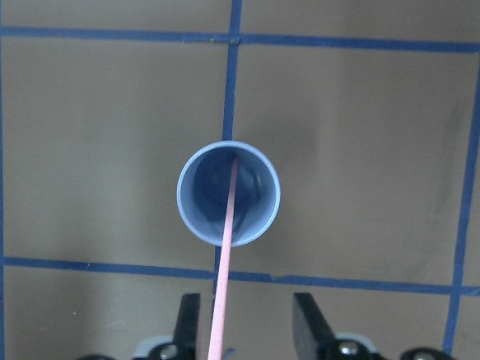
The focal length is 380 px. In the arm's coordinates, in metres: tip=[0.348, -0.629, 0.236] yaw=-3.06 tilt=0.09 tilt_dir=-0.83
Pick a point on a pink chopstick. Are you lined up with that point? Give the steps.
Pink chopstick: pixel (229, 219)
Where the gripper would land: (244, 245)
Gap right in the picture: about -0.012 m
Gap up in the picture: about 0.017 m
Picture right, in the arm's axes = (cos(yaw), sin(yaw)) = (cos(-3.06), sin(-3.06)) = (-0.997, -0.082)
Picture up, in the arm's axes = (-sin(yaw), cos(yaw)) = (0.082, -0.997)
Move = gap right * picture right + gap up * picture up = -0.012 * (-0.997, -0.082) + 0.017 * (0.082, -0.997) = (0.013, -0.016) m
Goal = tip + move = (0.348, -0.629) + (0.013, -0.016) = (0.361, -0.645) m
Distance to move = sqrt(0.013^2 + (-0.016)^2) = 0.021 m
Lined up (within 0.02 m)? 0.021 >= 0.02, so no
